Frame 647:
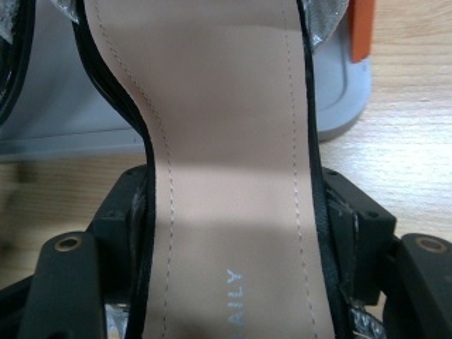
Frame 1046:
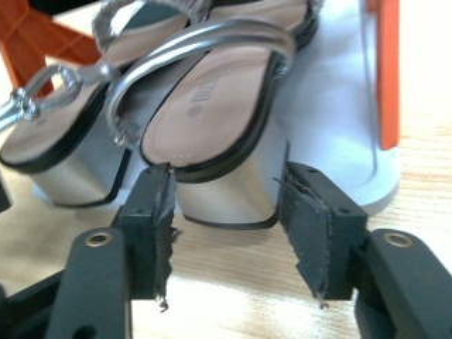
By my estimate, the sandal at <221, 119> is 130 mm from the camera.
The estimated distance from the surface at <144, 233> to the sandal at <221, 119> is 72 mm.
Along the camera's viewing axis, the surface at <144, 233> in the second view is 71 mm out.
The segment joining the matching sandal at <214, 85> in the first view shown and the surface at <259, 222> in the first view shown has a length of 38 mm.
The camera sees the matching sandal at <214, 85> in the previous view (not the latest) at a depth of 83 mm.
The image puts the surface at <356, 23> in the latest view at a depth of 205 mm.
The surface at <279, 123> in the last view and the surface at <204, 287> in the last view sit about 99 mm from each other.
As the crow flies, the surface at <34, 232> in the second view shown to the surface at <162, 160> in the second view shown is 161 mm.
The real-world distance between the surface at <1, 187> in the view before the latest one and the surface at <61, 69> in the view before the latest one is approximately 84 mm.
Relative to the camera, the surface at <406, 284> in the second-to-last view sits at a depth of 64 mm.
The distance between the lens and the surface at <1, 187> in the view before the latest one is 184 mm.
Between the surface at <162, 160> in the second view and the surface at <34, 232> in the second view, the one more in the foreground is the surface at <162, 160> in the second view.
